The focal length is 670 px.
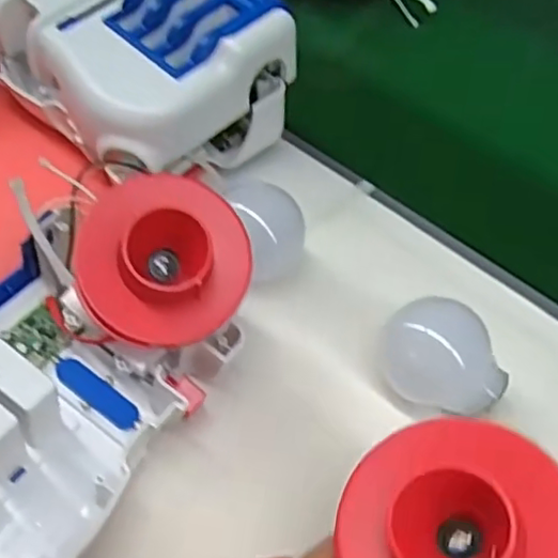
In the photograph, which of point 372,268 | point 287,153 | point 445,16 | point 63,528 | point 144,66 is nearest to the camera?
point 63,528

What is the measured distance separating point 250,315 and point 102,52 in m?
0.187

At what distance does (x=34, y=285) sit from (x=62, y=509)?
0.137 m

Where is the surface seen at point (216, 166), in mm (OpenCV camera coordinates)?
(-44, -78, 473)

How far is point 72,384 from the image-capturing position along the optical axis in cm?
35.1

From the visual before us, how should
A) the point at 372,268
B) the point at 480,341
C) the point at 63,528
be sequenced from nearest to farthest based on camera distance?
the point at 63,528 → the point at 480,341 → the point at 372,268

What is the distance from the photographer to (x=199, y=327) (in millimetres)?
339

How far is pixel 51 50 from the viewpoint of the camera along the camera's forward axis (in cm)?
43.2

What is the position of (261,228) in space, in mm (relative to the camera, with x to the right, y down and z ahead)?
(-11, -30, 405)

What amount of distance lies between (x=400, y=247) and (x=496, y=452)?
235 mm

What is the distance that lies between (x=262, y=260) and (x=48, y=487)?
0.179m

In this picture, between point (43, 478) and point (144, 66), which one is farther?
point (144, 66)

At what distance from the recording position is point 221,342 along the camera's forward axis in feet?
1.167

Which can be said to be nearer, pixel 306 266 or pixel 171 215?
pixel 171 215

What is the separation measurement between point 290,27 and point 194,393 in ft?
0.793

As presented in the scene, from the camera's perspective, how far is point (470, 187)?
54.9cm

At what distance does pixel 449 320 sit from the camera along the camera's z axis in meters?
0.370

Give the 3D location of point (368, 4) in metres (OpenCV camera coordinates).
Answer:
(0.086, -0.266, 0.679)

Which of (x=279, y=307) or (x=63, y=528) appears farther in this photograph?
(x=279, y=307)

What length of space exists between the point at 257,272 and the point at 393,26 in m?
0.378

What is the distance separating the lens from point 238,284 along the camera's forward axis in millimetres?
343

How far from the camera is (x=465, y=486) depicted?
23.8 cm

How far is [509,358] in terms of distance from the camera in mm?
422
